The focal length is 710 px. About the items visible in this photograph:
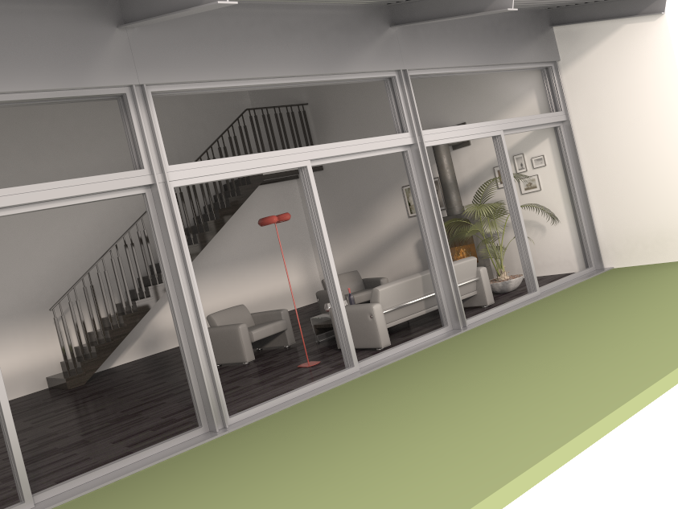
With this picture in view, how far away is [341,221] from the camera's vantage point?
47.8 feet

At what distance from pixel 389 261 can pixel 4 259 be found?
265 inches

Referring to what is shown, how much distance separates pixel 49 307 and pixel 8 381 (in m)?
1.32

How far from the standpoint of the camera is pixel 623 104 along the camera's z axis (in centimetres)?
956

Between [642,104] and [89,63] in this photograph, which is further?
[642,104]

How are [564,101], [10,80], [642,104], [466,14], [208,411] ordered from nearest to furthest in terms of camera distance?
[10,80], [208,411], [466,14], [642,104], [564,101]

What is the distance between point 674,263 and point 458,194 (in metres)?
3.41

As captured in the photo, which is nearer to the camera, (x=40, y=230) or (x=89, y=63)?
(x=89, y=63)

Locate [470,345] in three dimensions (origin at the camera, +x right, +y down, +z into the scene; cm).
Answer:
(135, 93, 732)

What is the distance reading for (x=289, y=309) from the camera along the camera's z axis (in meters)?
15.0

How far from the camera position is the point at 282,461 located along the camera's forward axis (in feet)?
16.4

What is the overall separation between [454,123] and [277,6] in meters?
5.39

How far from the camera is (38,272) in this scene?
11926 millimetres

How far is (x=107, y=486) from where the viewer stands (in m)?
5.40

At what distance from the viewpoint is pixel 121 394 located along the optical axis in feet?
31.0

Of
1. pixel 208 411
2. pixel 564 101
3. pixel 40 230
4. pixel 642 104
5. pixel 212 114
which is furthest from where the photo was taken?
pixel 212 114

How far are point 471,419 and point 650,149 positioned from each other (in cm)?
608

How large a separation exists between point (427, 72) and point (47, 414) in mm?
6441

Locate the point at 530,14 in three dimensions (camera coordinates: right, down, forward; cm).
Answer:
(266, -334, 979)

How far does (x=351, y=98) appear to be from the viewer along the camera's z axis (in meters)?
13.6

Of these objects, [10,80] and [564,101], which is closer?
[10,80]

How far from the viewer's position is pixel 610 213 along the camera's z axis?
10.0 meters

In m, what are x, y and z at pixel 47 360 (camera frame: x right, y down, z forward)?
(-4.82, 1.75, 11.86)
